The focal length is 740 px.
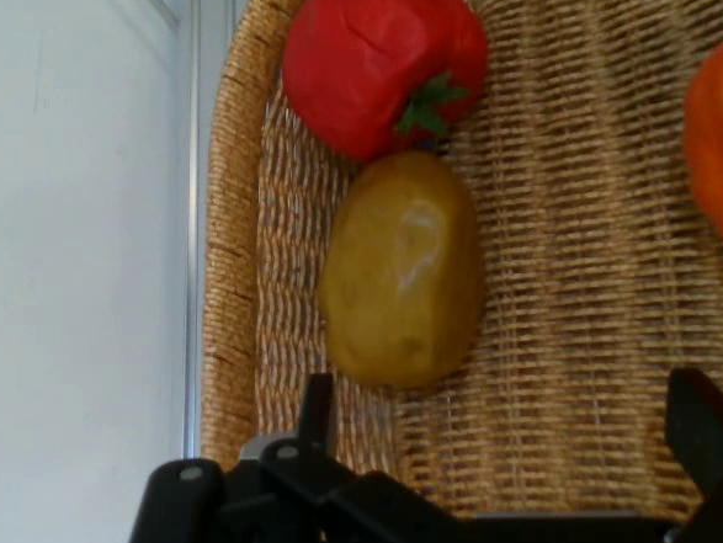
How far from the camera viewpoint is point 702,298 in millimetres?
259

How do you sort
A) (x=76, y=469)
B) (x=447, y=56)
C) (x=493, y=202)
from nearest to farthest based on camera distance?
(x=447, y=56) → (x=493, y=202) → (x=76, y=469)

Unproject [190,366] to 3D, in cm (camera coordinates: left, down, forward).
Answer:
(10.0, 5.5, 43.5)

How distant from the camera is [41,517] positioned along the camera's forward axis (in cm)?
37.4

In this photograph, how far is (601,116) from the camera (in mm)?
291

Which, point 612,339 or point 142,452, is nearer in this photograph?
point 612,339

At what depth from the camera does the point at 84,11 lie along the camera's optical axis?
0.47m

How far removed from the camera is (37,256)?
0.41 meters

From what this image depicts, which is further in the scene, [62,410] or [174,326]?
[174,326]

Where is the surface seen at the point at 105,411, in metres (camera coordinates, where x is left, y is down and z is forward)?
(0.143, 0.078, 0.418)

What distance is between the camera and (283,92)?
0.33 m

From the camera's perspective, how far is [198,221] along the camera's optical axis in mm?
456

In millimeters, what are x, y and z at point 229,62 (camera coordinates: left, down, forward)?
(55, -88, 311)

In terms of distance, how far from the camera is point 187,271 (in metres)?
0.46

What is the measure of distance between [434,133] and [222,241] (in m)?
0.10

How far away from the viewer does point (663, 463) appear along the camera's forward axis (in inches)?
10.06

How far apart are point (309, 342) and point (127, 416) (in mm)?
167

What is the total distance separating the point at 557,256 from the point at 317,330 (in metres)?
0.10

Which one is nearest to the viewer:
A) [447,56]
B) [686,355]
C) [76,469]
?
[686,355]

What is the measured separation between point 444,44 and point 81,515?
0.30 m

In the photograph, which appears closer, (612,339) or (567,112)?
(612,339)

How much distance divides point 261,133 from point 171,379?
0.636 feet

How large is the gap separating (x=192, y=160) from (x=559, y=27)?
0.815ft
